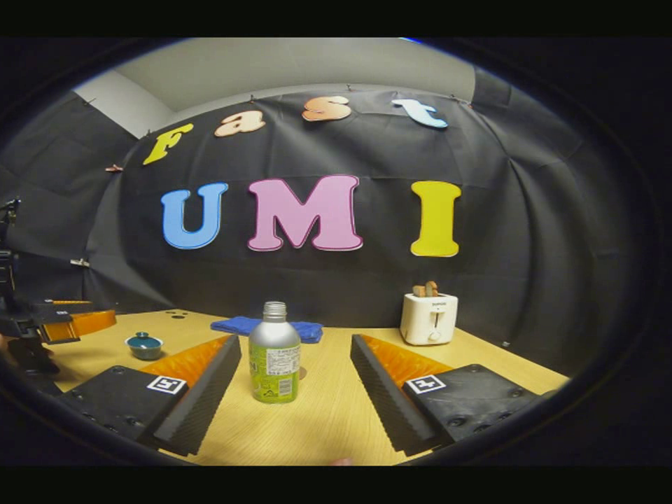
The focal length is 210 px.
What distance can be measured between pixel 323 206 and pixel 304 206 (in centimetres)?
6.0

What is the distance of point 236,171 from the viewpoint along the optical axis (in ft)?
2.21

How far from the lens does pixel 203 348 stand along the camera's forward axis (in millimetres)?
101

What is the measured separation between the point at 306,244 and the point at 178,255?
0.53 meters

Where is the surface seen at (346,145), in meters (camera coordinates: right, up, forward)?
(0.061, 0.439, 0.671)

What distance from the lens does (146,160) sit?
1.769 ft

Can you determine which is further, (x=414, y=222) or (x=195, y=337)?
(x=414, y=222)

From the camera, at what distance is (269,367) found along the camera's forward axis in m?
0.22

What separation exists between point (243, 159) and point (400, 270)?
0.71 metres

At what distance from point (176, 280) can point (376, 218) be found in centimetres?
80.8

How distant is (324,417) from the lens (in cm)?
20.2

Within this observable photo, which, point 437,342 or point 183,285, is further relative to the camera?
point 183,285

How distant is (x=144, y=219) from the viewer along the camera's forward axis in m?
0.56

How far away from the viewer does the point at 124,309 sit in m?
0.50

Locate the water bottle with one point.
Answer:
(274, 353)

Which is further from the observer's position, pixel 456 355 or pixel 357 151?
pixel 357 151

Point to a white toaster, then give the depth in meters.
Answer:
[428, 318], 0.475 meters

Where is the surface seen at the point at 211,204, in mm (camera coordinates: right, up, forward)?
(-442, 209, 661)

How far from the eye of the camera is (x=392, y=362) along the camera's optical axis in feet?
0.34
